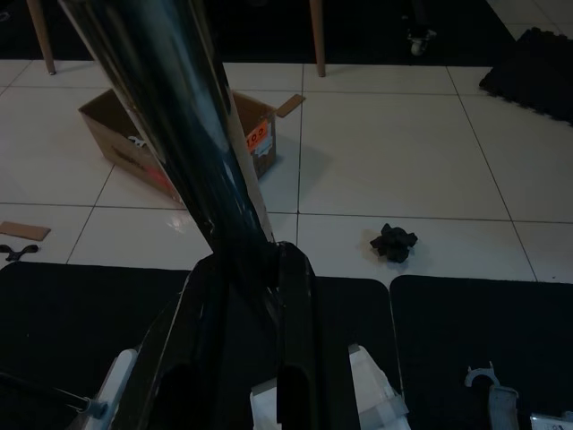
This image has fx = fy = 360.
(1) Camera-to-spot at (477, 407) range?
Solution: 649 mm
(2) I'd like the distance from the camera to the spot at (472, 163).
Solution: 1033 mm
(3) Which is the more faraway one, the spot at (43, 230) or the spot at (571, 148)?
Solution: the spot at (571, 148)
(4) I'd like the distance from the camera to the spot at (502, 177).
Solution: 995 mm
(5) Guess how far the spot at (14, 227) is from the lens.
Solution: 929 mm
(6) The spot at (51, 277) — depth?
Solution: 839 mm
